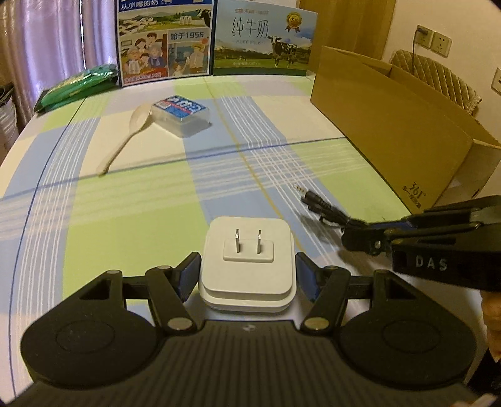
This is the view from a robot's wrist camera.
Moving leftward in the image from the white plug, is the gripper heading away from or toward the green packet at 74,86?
Toward.

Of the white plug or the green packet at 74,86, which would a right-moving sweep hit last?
The white plug.

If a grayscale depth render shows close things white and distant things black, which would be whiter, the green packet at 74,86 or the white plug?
The white plug.

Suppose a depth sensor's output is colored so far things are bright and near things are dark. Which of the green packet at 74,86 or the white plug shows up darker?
The white plug.

